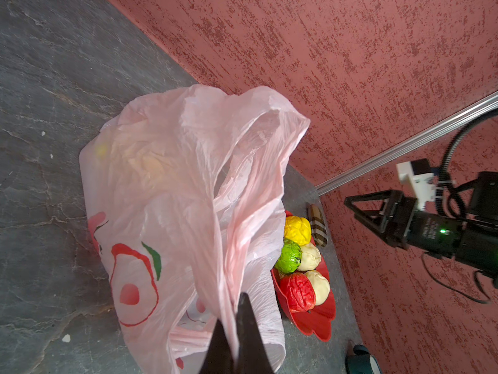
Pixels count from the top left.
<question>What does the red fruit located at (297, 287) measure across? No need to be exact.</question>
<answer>2 inches</answer>
